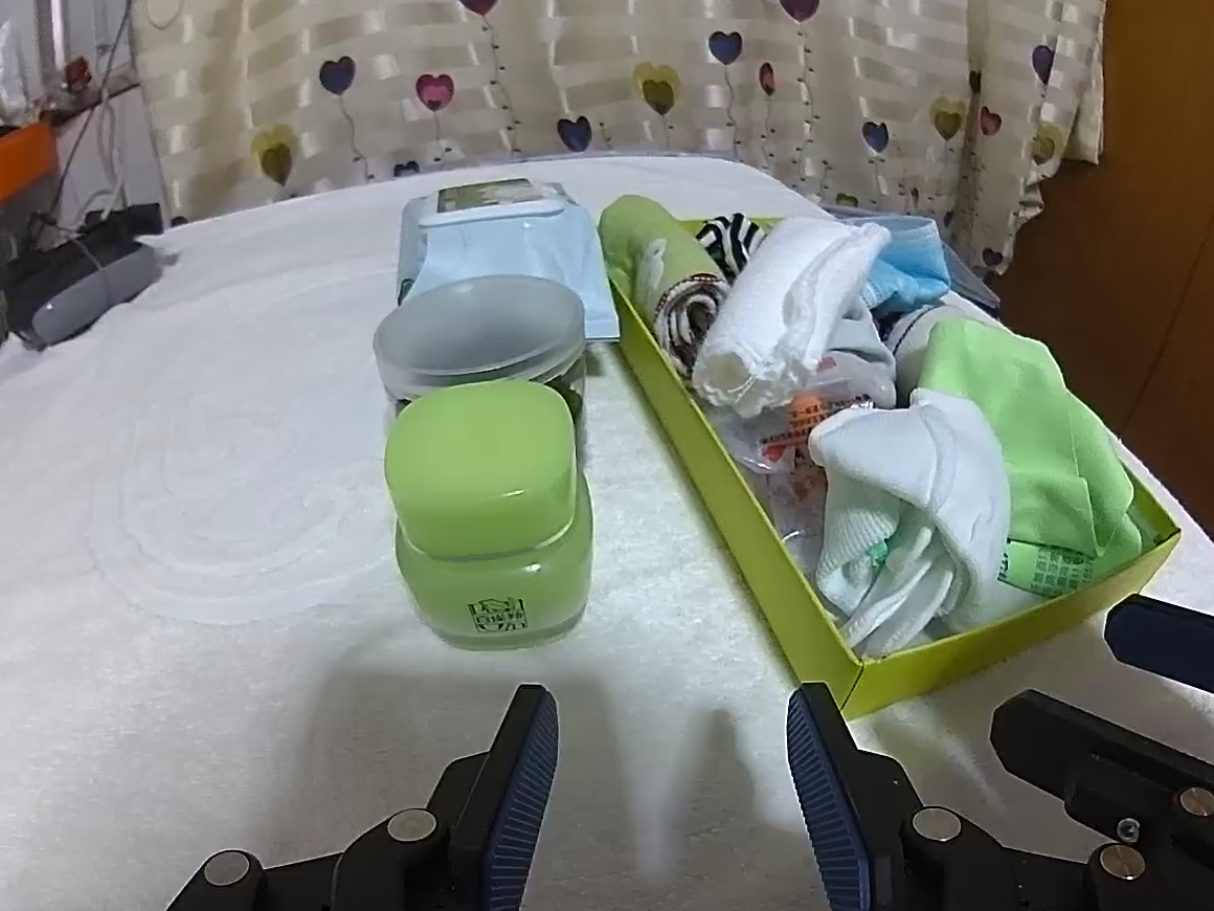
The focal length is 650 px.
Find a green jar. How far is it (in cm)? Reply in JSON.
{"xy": [487, 486], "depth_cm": 14.0}
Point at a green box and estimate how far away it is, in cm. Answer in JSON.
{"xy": [864, 684], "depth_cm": 14.7}
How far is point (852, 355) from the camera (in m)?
0.218
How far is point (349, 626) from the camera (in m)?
0.178
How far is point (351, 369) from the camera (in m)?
0.276
